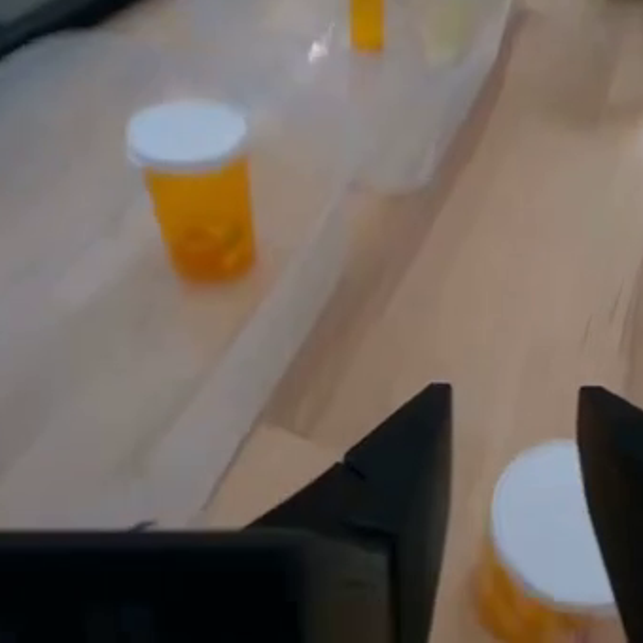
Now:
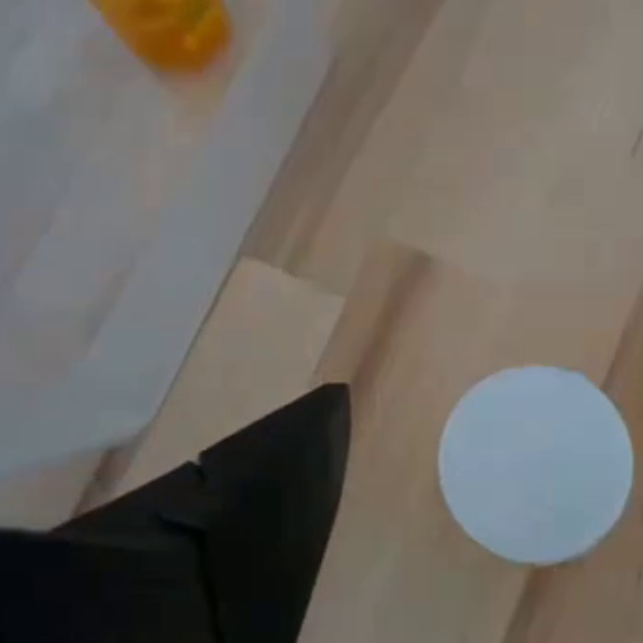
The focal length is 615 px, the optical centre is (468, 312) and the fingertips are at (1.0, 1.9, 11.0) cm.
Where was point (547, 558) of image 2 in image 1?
[582, 600]
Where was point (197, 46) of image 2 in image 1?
[234, 263]
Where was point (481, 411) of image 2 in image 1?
[522, 482]
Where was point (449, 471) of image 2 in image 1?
[504, 531]
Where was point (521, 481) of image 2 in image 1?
[562, 535]
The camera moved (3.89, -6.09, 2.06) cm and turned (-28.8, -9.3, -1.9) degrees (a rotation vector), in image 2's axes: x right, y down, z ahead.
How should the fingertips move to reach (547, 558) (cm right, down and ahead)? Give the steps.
Match in image 1: (582, 600)
Lens distortion: small
With the camera's turn undone = (582, 600) rotated by (28.8, 9.3, 1.9) degrees = (670, 281)
Disparity in y = 281 - 558 = -277 px
Pixels from centre = 281 - 312 = -31 px
Depth = (focal length · move down - pixels from centre · move ahead) / disparity = (615 · (-6.09) - (-31) · 2.06) / (-277) = (-3745.35 - (-63.86)) / (-277) = -3681.49 / (-277) = 13.3 cm
Right of the camera = (x - centre x) · depth / focal length = (547 - 468) · 13.3 / 615 = 1.7 cm
Down from the camera = (y - centre y) · depth / focal length = (558 - 312) · 13.3 / 615 = 5.3 cm
Offset = (right, down, depth) - fingertips = (1.7, 5.3, 13.3) - (1.0, 1.9, 11.0) = (0.7, 3.4, 2.3) cm
Would the fingertips close on that exact spot? no
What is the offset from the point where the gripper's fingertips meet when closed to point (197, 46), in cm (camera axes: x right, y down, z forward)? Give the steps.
Match in image 1: (234, 263)
Lens distortion: small
With the camera's turn undone = (234, 263) rotated by (28.8, 9.3, 1.9) degrees = (319, -89)
Disparity in y = -89 - 46 = -135 px
Pixels from centre = -89 - 312 = -401 px
Depth = (focal length · move down - pixels from centre · move ahead) / disparity = (615 · (-6.09) - (-401) · 2.06) / (-135) = (-3745.35 - (-826.06)) / (-135) = -2919.29 / (-135) = 21.6 cm
Right of the camera ≈ -9.6 cm
Down from the camera ≈ -9.5 cm
Offset = (right, down, depth) - fingertips = (-9.6, -9.5, 21.6) - (1.0, 1.9, 11.0) = (-10.6, -11.4, 10.6) cm
Would the fingertips close on that exact spot? no
